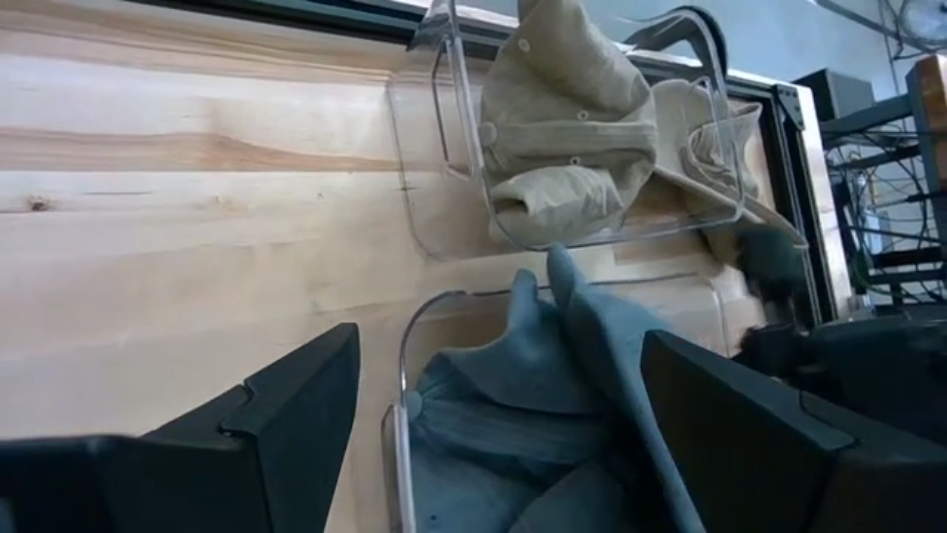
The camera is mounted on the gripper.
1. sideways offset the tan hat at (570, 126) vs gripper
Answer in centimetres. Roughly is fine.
About 5 centimetres right.
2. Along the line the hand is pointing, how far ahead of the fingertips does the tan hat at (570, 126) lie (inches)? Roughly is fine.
9 inches along the approach axis.
